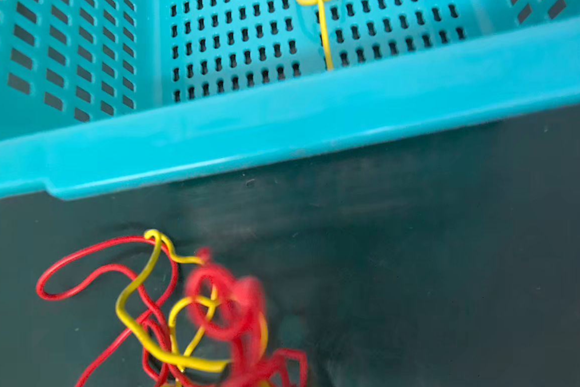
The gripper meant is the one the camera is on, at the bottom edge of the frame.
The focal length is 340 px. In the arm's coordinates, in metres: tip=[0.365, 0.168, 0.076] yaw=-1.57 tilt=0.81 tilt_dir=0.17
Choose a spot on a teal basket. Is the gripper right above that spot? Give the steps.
Teal basket: pixel (95, 50)
Going straight down, the gripper lands at: (269, 381)
Gap right in the image: about -0.090 m
Gap up in the image: about 0.132 m
Image right, in the arm's axes = (cos(yaw), sin(yaw)) = (cos(-1.57), sin(-1.57)) = (0.001, -1.000)
Image up, in the arm's axes = (-sin(yaw), cos(yaw)) = (1.000, 0.001)
Move = gap right * image right + gap up * image up = -0.090 * (0.001, -1.000) + 0.132 * (1.000, 0.001) = (0.132, 0.090) m
New position = tip + move = (0.365, 0.168) + (0.132, 0.090) = (0.497, 0.258) m
Distance to move = sqrt(0.132^2 + 0.090^2) = 0.160 m
Lined up (within 0.02 m)? 0.160 >= 0.02, so no
